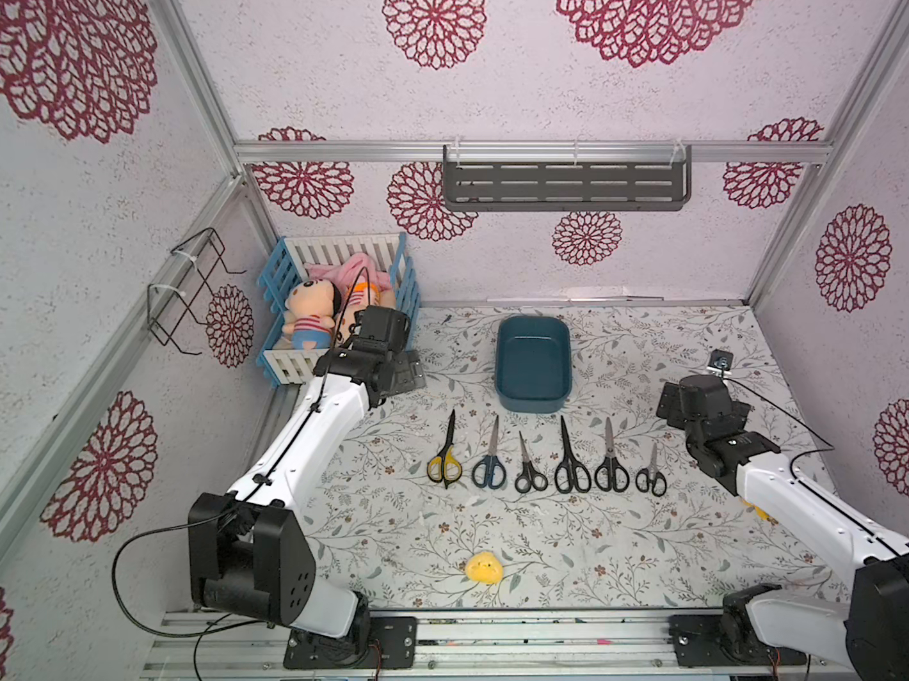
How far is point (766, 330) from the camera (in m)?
1.232
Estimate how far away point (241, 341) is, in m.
1.015
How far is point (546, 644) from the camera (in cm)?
76.9
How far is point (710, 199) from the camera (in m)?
1.086
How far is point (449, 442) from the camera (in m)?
0.985
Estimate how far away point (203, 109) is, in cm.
86.0
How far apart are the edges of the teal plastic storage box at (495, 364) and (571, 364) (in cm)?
17.6
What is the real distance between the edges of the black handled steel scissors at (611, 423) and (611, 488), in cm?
13.8
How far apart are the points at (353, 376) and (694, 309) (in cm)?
95.4
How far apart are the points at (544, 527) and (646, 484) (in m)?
0.220
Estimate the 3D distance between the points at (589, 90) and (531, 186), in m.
0.200
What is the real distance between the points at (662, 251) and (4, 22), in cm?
116.2
